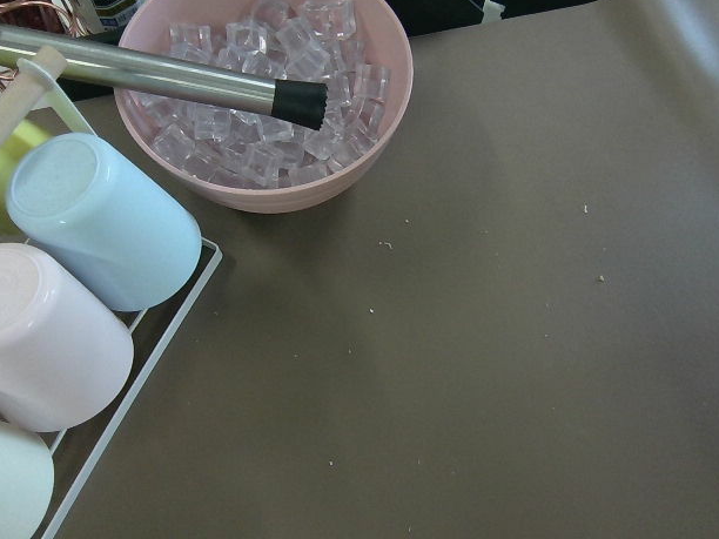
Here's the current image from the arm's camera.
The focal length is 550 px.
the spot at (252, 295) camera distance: 41.5 centimeters
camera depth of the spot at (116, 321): 30.8 centimeters
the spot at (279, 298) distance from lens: 41.4 centimeters
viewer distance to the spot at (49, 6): 49.0 centimeters
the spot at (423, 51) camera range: 50.3 centimeters
